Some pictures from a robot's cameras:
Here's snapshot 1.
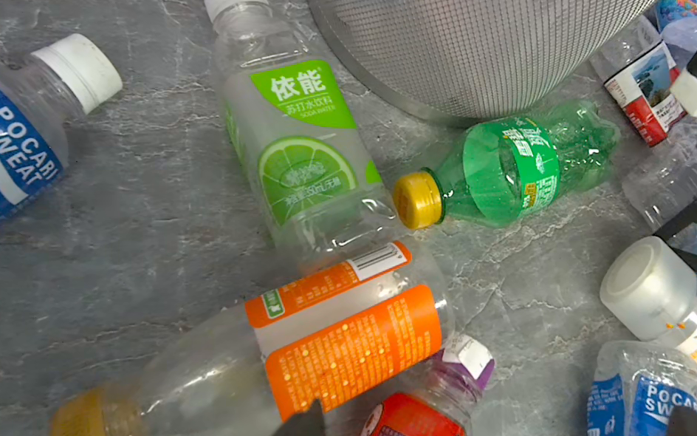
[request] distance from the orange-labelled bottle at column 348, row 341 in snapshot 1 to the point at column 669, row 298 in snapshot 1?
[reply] approximately 20.5cm
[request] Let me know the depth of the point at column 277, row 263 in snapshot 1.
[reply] approximately 29.7cm
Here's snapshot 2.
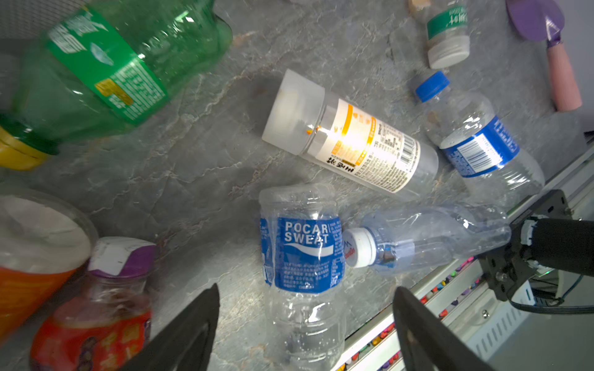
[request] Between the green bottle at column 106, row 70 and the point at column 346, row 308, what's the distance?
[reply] approximately 25.7cm
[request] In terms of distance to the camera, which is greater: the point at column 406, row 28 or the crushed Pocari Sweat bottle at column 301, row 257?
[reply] the point at column 406, row 28
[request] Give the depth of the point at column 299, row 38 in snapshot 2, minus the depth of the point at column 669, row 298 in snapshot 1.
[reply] -6.6cm
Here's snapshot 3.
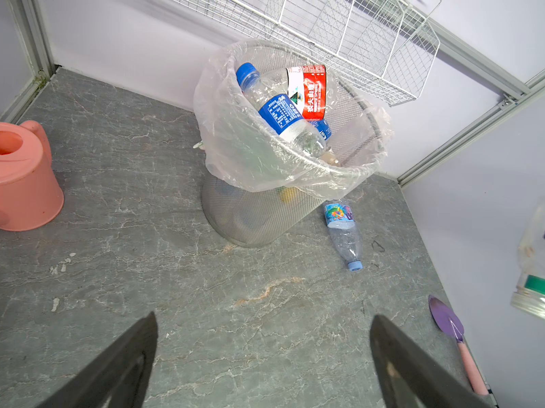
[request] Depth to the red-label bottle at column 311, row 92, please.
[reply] approximately 37.1cm
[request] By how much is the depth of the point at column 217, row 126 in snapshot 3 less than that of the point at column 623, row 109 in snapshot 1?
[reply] 10.8cm
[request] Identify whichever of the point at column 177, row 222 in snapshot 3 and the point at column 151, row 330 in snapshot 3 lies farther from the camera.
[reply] the point at column 177, row 222 in snapshot 3
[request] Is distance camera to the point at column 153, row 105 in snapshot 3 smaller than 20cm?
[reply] no
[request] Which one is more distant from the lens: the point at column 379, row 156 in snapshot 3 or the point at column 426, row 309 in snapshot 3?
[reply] the point at column 426, row 309 in snapshot 3
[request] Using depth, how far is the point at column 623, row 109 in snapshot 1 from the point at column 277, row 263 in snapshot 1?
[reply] approximately 29.5cm
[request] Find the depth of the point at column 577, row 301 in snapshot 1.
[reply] approximately 32.7cm
